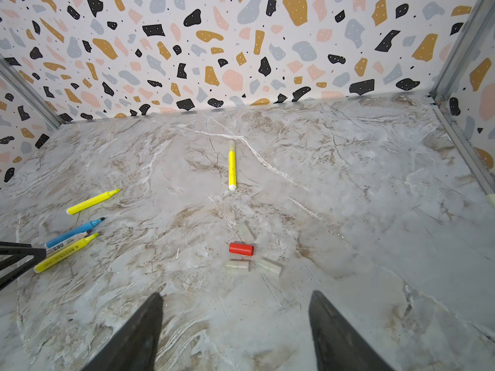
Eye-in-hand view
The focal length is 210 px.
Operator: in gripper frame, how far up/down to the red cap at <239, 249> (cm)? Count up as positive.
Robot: -15.2
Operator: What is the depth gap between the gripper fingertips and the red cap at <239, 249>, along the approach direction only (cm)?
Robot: 19.3
